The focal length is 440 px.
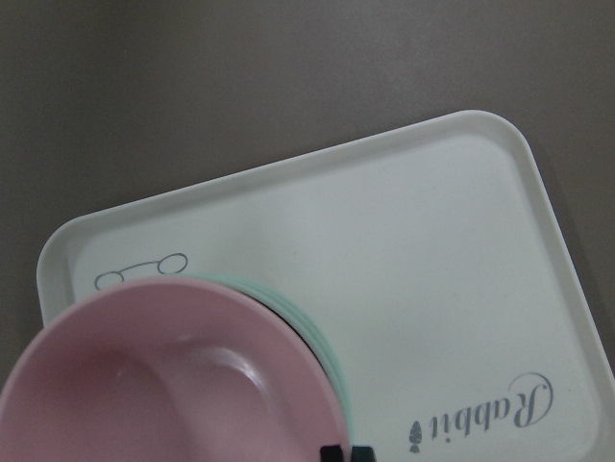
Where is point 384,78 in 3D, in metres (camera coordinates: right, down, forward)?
(0.050, -0.098, 0.289)

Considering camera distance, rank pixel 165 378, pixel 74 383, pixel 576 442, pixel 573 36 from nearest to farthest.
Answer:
pixel 74 383 < pixel 165 378 < pixel 576 442 < pixel 573 36

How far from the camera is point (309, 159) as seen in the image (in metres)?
0.28

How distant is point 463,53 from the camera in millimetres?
289

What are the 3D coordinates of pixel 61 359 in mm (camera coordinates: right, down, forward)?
(-105, 55, 189)

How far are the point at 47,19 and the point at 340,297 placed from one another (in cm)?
27.9

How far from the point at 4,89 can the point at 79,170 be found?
8.2 cm

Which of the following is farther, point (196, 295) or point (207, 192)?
point (207, 192)

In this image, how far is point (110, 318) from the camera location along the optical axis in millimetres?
192

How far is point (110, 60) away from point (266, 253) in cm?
17.2

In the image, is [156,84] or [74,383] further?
[156,84]

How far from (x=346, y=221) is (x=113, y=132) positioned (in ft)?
0.54

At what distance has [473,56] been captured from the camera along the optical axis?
0.945 ft

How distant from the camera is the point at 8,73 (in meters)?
0.30

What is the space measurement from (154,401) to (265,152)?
158 millimetres

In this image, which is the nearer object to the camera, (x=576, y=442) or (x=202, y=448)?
(x=202, y=448)

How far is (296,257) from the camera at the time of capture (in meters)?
0.27

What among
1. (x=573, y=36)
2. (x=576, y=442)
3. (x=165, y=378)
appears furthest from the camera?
(x=573, y=36)

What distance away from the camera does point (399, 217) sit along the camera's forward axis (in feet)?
0.90

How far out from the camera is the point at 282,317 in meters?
0.27

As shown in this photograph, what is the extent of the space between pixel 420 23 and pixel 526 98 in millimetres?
84

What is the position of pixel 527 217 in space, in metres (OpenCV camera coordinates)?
(0.132, -0.008, 0.269)

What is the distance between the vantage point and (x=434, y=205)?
0.896ft
